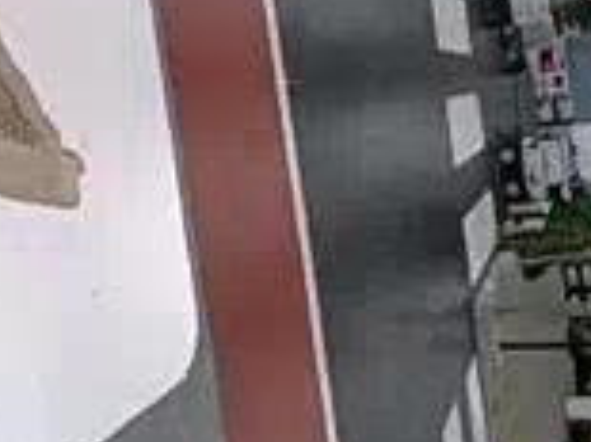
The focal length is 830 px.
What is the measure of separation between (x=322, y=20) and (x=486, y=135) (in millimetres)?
4956

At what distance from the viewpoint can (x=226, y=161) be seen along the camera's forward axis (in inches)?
107.29

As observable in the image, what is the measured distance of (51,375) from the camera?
0.384m

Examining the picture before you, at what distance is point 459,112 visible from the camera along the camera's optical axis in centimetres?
716.3

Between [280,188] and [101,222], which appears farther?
[280,188]

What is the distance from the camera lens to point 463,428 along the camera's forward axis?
5779 mm

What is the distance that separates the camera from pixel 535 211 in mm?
9337

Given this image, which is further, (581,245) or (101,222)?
(581,245)

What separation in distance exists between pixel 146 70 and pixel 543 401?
9930mm

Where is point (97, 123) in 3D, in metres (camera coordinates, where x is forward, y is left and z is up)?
(0.436, 0.107, 0.052)

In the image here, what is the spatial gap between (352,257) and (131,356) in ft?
11.493

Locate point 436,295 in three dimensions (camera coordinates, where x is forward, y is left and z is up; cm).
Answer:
(548.5, -88.2, -46.7)

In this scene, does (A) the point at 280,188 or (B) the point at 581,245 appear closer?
(A) the point at 280,188

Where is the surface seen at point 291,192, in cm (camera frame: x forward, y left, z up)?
(326.0, 2.5, 11.5)

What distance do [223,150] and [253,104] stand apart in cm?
33.8

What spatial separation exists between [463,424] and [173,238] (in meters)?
5.584

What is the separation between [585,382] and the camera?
42.275 ft

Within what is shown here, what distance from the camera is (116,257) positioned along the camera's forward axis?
0.441 metres

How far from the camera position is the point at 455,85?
7182 mm

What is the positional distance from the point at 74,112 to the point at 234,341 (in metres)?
2.299

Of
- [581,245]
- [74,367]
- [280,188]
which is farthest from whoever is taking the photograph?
[581,245]

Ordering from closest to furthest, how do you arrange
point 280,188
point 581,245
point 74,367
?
point 74,367, point 280,188, point 581,245

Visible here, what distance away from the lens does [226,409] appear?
257.3 centimetres
